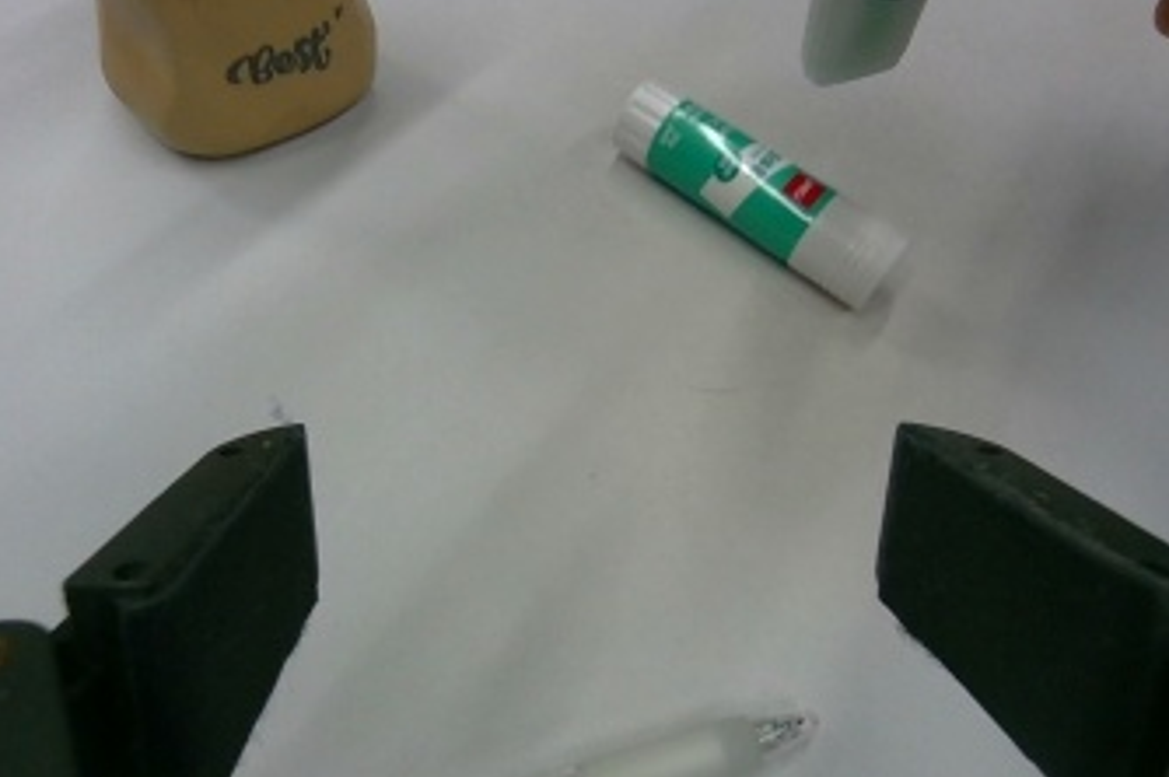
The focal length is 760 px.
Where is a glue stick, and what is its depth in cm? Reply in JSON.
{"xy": [694, 152], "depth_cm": 23.5}
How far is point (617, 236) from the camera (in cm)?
24.3
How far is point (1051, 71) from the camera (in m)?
0.308
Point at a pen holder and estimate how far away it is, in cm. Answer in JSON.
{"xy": [232, 68], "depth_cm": 21.5}
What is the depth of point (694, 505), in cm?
19.9
